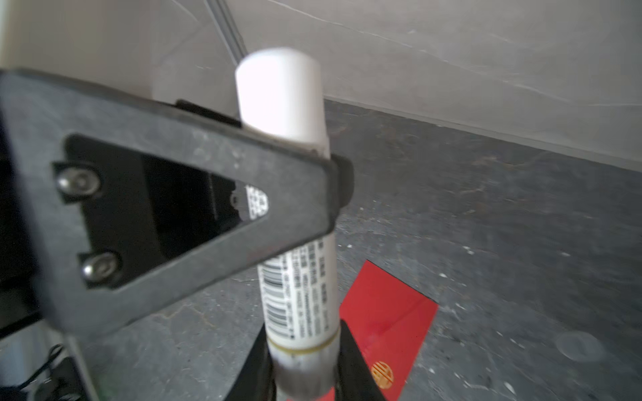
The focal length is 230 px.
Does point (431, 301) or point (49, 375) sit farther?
point (49, 375)

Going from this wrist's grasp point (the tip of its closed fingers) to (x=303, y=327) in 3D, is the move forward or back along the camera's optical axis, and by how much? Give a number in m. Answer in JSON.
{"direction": "back", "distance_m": 0.029}

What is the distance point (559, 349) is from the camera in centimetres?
25.4

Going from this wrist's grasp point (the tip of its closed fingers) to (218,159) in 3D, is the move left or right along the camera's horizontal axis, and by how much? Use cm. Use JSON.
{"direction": "left", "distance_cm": 1.9}

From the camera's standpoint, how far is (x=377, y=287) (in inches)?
13.17

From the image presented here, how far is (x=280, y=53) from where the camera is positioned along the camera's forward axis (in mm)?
57

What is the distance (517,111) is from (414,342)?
1.288 ft

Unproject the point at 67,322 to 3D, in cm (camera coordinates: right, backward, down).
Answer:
(-6.4, -5.9, 3.0)

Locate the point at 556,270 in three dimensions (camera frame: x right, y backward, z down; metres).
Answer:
(0.321, -0.288, 0.084)

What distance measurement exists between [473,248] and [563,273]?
96 mm

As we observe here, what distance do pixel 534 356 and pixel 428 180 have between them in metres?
0.248

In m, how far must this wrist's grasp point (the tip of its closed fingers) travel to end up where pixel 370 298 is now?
0.268

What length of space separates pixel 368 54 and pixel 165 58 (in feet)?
1.613

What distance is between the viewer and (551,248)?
300mm

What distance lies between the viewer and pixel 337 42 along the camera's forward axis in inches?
19.00

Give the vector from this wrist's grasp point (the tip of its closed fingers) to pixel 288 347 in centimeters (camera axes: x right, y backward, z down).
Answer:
(-0.4, 2.7, -0.9)

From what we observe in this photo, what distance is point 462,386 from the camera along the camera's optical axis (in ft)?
0.855

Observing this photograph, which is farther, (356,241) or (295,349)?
(356,241)

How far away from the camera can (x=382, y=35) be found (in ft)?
1.370

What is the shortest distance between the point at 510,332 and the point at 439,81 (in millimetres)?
387

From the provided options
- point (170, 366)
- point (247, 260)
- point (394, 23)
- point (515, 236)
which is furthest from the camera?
point (394, 23)

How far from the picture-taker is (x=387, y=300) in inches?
12.70

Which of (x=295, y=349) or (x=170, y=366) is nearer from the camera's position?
(x=295, y=349)

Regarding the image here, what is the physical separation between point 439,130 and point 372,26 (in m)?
0.223

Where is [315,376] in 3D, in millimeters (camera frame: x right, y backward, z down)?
(3, -69, 51)

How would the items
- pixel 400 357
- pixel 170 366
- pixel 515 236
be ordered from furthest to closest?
1. pixel 170 366
2. pixel 515 236
3. pixel 400 357

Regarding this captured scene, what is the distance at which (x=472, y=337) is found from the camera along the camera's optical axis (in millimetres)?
278
